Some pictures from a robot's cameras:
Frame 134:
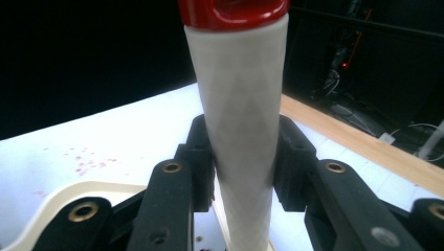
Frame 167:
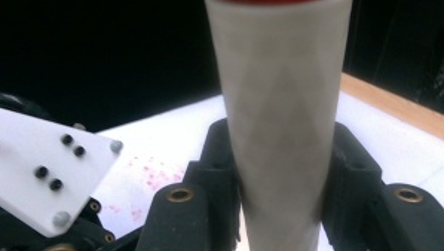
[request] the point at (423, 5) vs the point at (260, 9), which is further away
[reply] It's the point at (423, 5).
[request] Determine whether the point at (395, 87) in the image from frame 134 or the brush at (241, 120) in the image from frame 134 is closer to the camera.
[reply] The brush at (241, 120) in the image from frame 134, by the look of it.
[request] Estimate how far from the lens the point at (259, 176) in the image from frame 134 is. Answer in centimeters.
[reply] Depth: 8 centimeters.
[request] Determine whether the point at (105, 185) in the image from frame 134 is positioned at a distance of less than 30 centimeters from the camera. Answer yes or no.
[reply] yes
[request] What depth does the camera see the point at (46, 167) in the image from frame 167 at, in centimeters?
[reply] I'd say 13 centimeters.
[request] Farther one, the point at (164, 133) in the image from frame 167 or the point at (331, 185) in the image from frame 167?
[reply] The point at (164, 133) in the image from frame 167 is deeper.
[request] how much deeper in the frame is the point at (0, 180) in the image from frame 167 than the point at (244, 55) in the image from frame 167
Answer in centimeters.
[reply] Close to 5 centimeters.
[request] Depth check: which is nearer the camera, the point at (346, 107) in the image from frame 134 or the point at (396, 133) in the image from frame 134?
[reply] The nearer one is the point at (396, 133) in the image from frame 134.
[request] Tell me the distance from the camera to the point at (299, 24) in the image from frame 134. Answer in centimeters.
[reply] About 123 centimeters from the camera.
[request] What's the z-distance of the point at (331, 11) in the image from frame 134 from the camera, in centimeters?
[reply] Roughly 139 centimeters.
